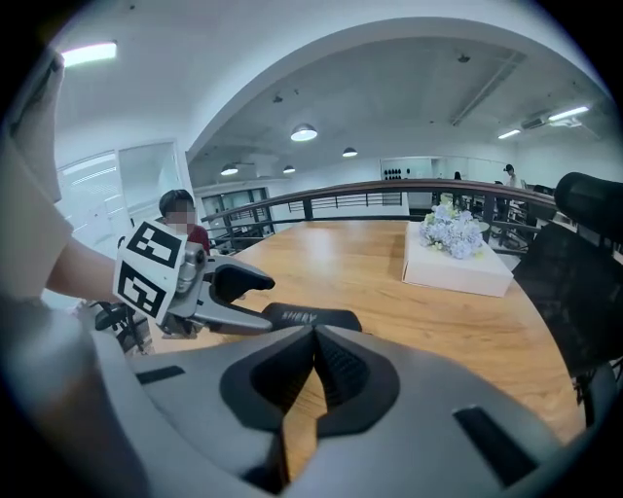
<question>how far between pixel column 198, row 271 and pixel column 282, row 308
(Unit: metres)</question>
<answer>about 0.117 m</answer>
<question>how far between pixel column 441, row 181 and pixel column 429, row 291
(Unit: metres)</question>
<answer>about 0.798 m</answer>
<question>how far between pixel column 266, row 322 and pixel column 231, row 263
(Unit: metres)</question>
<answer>about 0.108 m</answer>
